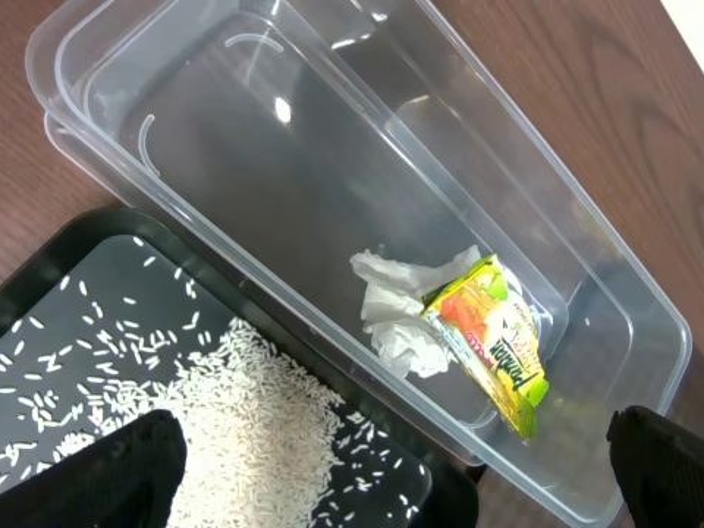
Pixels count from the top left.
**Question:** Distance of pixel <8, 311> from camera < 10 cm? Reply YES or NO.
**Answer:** NO.

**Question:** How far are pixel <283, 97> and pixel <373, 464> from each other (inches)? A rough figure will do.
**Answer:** Somewhere around 9 in.

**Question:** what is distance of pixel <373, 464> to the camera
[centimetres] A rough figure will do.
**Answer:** About 30 cm from the camera.

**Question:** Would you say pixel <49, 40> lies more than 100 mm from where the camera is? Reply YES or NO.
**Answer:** YES.

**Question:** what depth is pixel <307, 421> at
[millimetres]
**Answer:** Maybe 280 mm.

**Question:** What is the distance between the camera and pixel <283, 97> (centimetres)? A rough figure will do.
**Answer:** The camera is 27 cm from pixel <283, 97>.

